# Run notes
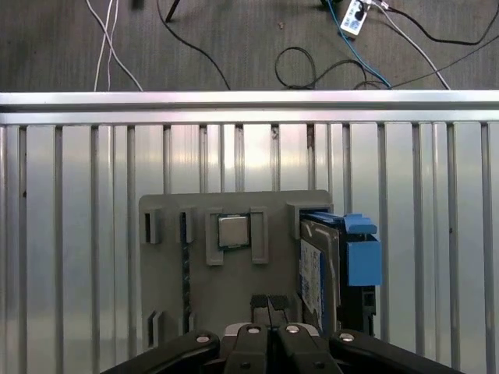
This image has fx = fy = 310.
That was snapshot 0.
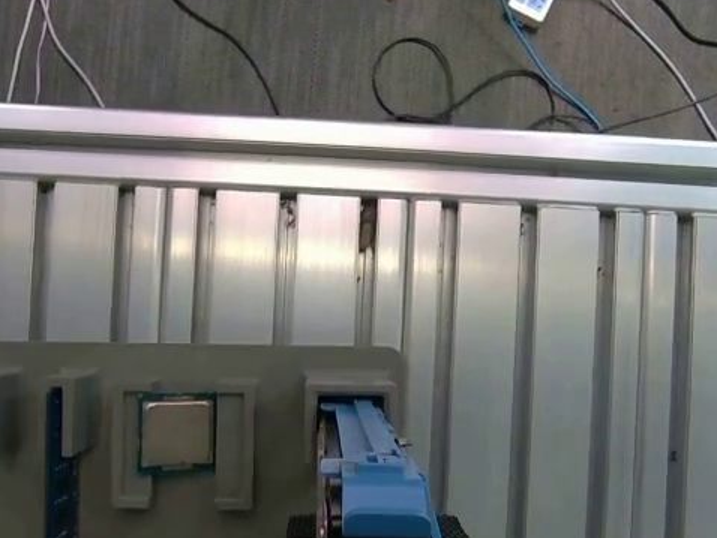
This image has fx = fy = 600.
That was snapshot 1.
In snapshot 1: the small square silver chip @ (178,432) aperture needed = 3 cm
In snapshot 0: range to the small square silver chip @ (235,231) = 32 cm
